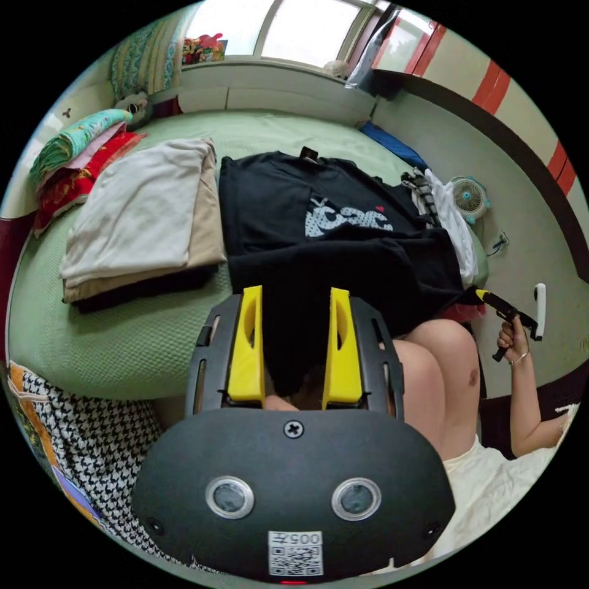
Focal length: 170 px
Estimate the camera's range to pixel [375, 211]. Give it in centimetres. Leave out the unit. Answer: 40.6
How far away does pixel [311, 146] sit from the point where this was shot (centimetres)? Leave out the unit. Answer: 53.3
20 centimetres: is pixel [321, 209] farther than that from the camera? Answer: Yes.
Depth reading at pixel [228, 184] (centimetres)? Leave out the unit. Answer: 31.5
checking depth order, pixel [162, 275] or pixel [267, 208] nearer the camera? Answer: pixel [162, 275]
I'd like the distance from the camera to pixel [153, 310]. Give it in centimetres. Leave out the unit. Answer: 20.4
Give me the direct distance from pixel [267, 208] to pixel [162, 275]. Give it in centimetres. Leave out the unit. Answer: 23.6
I'd like to know the distance between pixel [311, 146] and pixel [153, 310]. Give it in centimetres. Leave out the unit. Answer: 77.5
